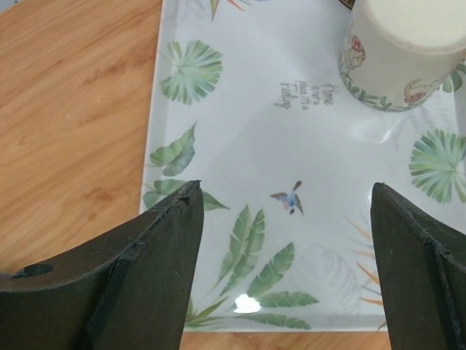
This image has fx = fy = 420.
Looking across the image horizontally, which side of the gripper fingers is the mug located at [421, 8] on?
Right
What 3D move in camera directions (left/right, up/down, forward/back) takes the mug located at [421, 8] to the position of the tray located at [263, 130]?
Left: 12.6 centimeters, down: 9.1 centimeters, forward: 8.3 centimeters
